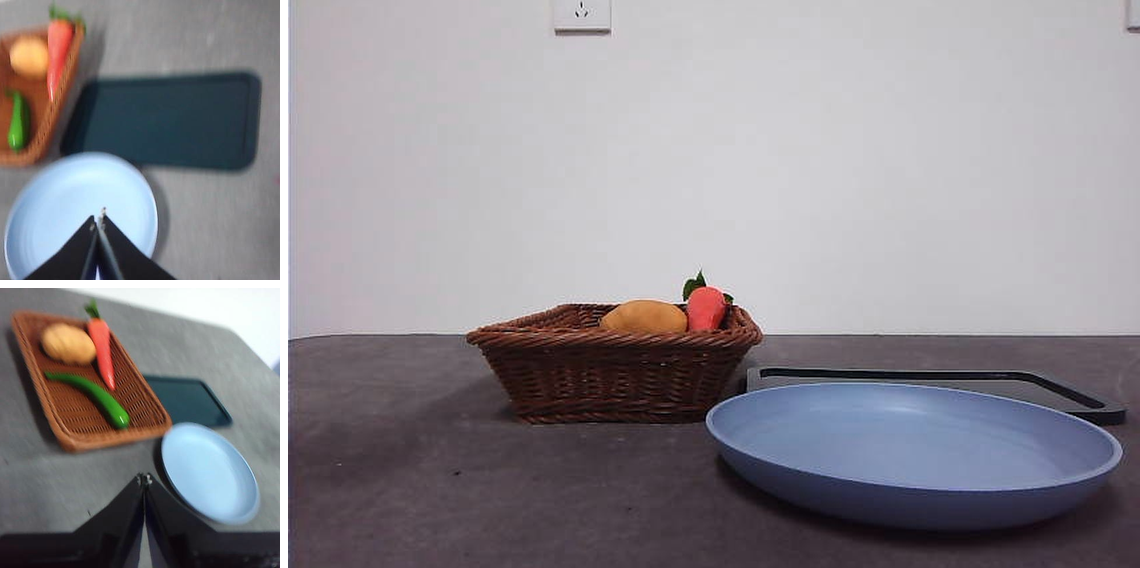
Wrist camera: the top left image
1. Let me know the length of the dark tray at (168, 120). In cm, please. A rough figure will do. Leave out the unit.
27
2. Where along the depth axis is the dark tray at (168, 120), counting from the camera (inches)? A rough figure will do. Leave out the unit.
17
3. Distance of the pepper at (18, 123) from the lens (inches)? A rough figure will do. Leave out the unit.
19
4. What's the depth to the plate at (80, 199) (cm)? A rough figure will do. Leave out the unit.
42
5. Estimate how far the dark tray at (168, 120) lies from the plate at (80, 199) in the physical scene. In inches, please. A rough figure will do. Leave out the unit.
6
